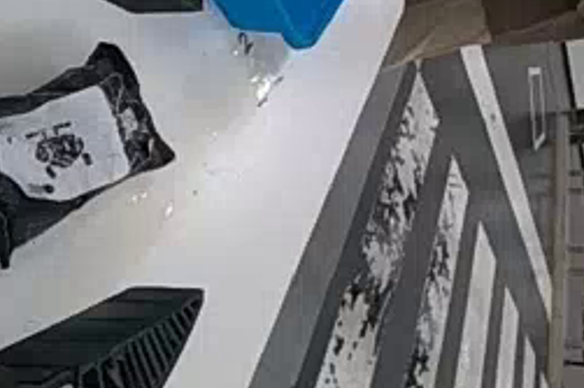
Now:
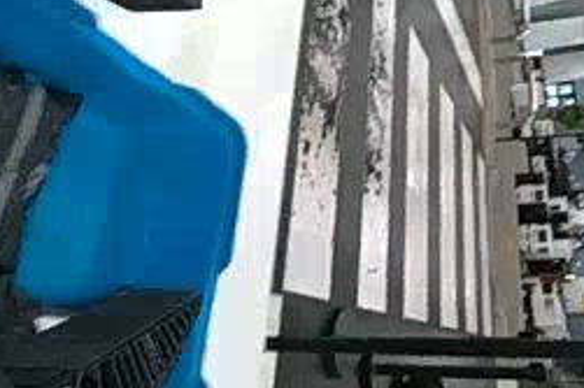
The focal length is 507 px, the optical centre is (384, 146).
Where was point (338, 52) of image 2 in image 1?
[396, 241]
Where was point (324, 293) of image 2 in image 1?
out of view
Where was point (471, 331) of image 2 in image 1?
out of view
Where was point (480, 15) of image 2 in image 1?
[557, 220]
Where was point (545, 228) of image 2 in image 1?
out of view
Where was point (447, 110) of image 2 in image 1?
[511, 318]
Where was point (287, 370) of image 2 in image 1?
out of view
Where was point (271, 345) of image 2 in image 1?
out of view
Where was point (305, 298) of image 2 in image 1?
out of view
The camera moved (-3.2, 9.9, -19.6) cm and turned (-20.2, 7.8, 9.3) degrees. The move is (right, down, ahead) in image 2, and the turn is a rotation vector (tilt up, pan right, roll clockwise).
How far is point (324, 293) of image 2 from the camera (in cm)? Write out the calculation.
Same point in image 1: out of view, so can't triangulate
Depth by eye ≈ 227.9 cm
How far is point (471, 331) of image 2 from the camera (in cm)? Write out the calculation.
Same point in image 1: out of view, so can't triangulate
Depth by eye ≈ 507.7 cm
